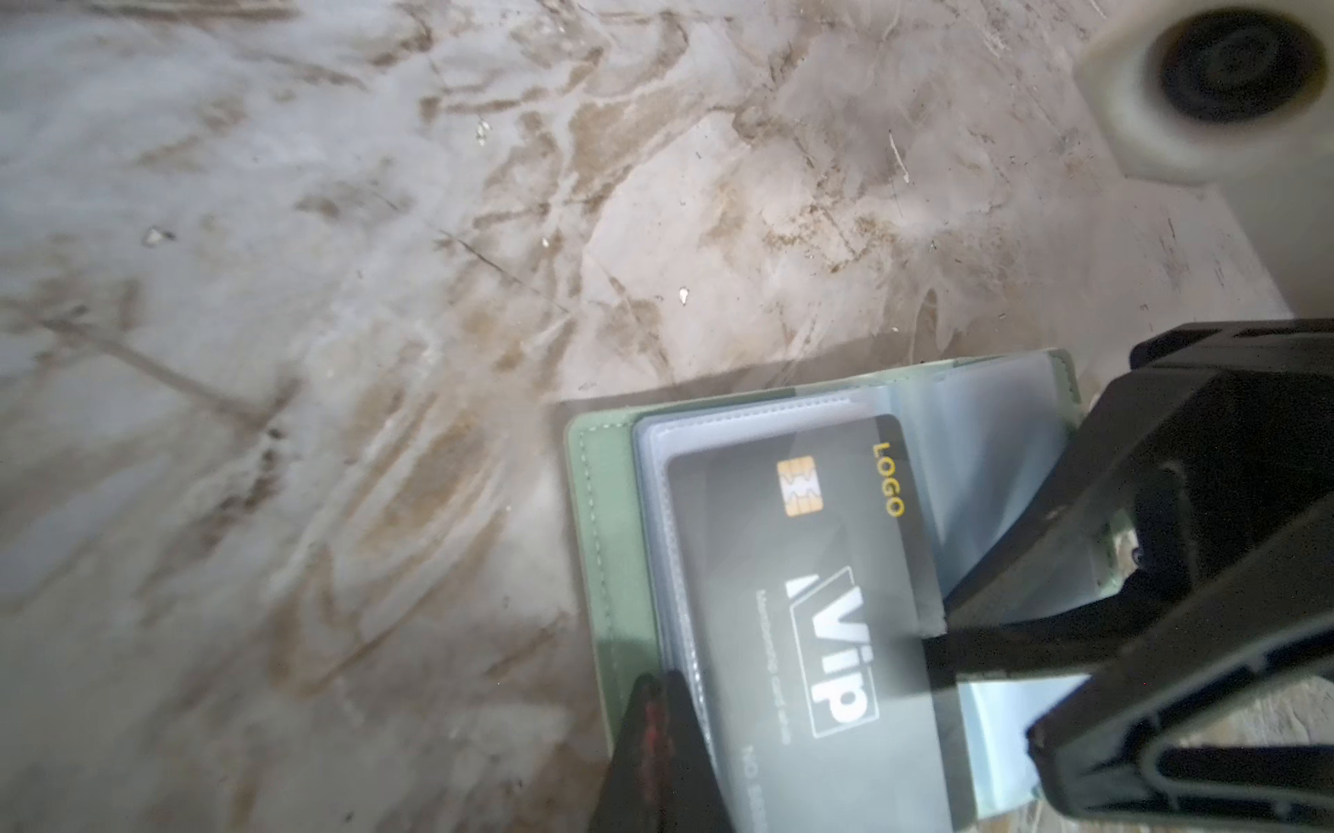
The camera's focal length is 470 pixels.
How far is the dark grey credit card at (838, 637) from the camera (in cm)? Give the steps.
Real span ~ 5.4 cm
Opposite edges: (699, 665), (942, 617)
Apparent span = sqrt((942 - 699)**2 + (665 - 617)**2) = 248 px
Distance from the camera = focal length * real span / apparent span = 470 * 5.4 / 248 = 10.2 cm
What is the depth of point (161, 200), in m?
0.083
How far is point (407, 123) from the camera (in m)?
0.103
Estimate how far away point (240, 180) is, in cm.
8.9
